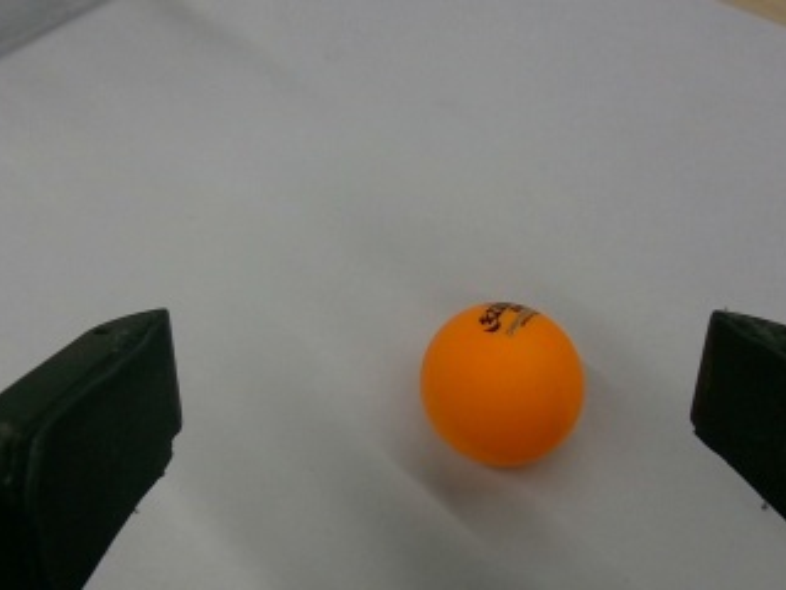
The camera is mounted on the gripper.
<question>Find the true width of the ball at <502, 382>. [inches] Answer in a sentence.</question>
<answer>The ball at <502, 382> has a width of 1.5 inches.</answer>
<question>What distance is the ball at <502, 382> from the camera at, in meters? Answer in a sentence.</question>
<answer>The camera is separated from the ball at <502, 382> by 0.118 meters.</answer>
